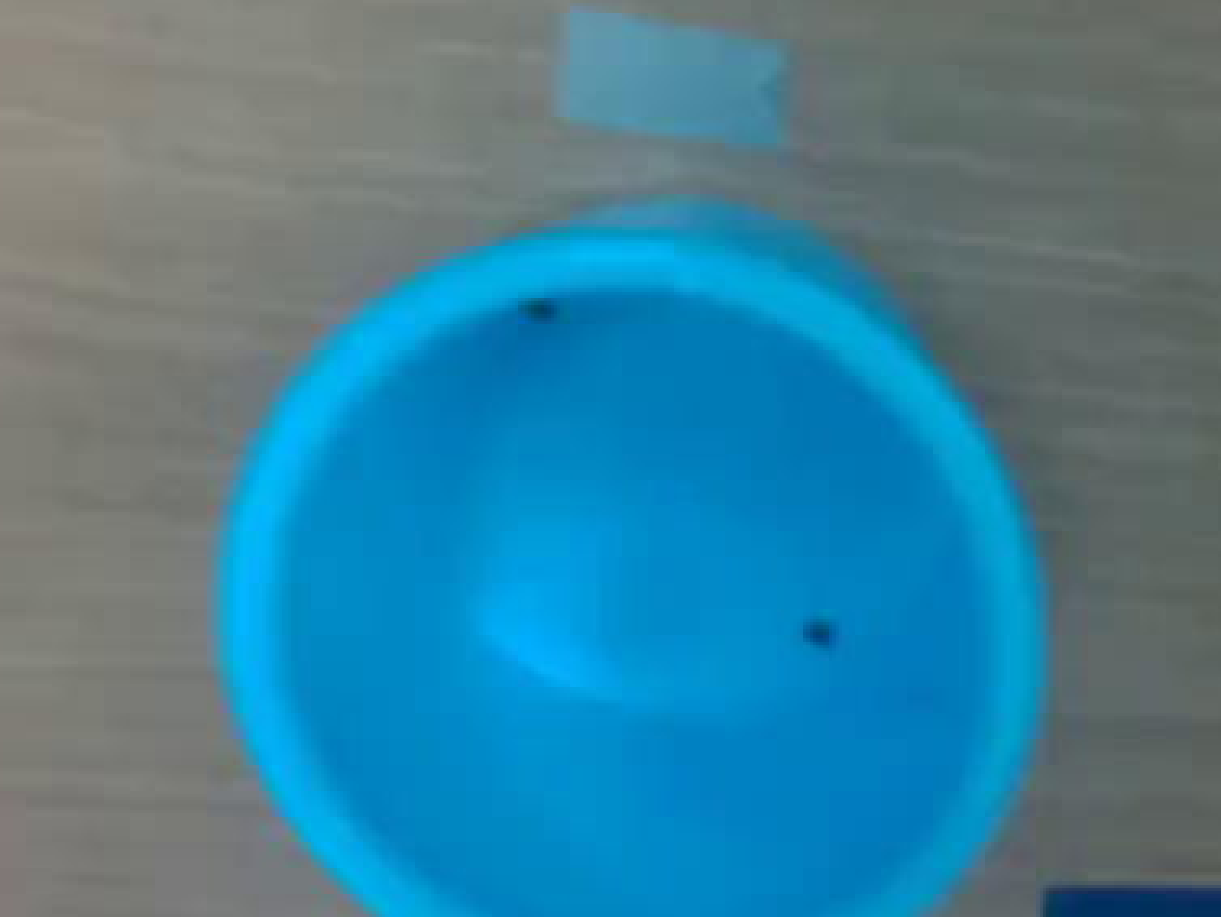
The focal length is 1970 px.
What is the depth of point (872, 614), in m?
0.303
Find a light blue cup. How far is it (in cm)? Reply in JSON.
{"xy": [639, 604], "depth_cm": 31.0}
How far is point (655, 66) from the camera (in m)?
0.293
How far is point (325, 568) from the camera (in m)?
0.255
